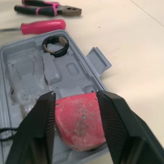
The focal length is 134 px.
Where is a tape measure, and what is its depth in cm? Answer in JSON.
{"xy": [80, 116], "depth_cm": 14.3}
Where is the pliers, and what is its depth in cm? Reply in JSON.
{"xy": [49, 8], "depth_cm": 29.8}
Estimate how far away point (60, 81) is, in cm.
19.0
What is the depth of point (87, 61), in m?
0.199
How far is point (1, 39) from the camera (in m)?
0.272
